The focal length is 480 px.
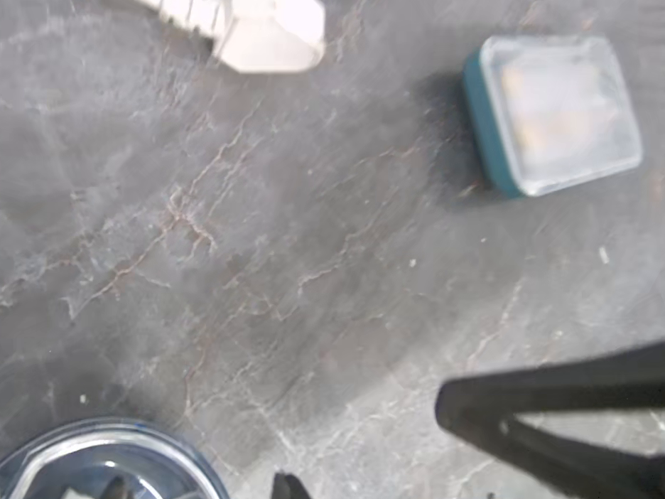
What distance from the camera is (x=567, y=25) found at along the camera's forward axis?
32.0 centimetres

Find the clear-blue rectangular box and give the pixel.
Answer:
(553, 118)

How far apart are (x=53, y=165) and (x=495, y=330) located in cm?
19.4

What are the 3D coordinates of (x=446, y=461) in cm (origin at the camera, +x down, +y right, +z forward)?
(7.6, 4.0, 20.7)

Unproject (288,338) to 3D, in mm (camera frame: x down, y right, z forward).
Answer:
(28, -17, 166)

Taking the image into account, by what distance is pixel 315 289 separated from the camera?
0.576ft

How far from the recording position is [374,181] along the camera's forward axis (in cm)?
20.2

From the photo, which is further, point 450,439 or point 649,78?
point 649,78

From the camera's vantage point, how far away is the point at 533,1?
0.985 feet

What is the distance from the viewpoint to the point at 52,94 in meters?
0.121

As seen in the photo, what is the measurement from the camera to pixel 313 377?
0.560 ft

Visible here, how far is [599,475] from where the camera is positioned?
141 mm

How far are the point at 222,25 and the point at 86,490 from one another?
0.430 ft

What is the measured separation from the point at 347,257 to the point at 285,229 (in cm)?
2.8

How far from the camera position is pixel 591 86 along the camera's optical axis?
27.3 cm

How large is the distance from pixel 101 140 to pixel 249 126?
54 millimetres

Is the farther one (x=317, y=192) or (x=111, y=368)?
(x=317, y=192)
